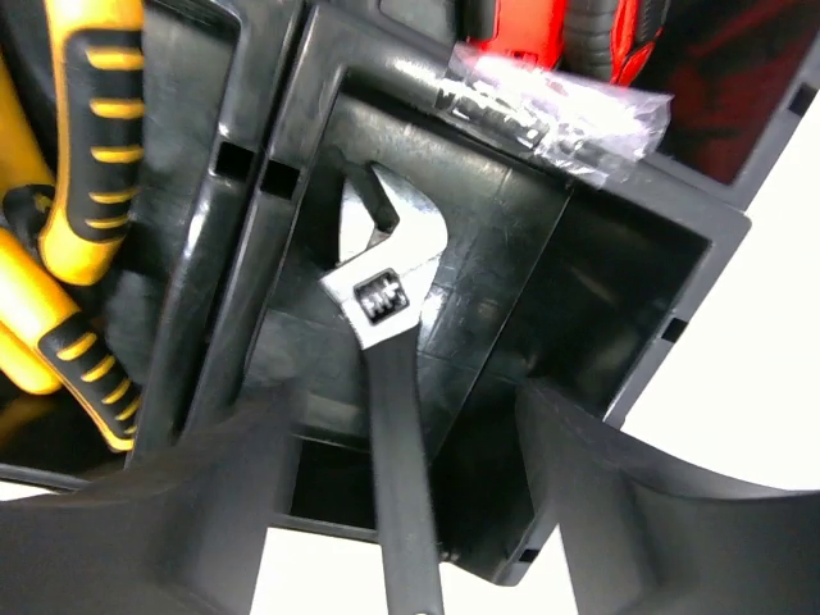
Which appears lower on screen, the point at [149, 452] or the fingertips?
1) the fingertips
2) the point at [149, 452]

2) the point at [149, 452]

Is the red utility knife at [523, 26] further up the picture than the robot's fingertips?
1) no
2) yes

2) yes

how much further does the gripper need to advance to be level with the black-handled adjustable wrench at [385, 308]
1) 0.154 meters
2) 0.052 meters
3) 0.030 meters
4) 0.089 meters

3) 0.030 meters

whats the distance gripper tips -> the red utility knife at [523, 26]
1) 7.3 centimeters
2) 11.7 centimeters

2) 11.7 centimeters

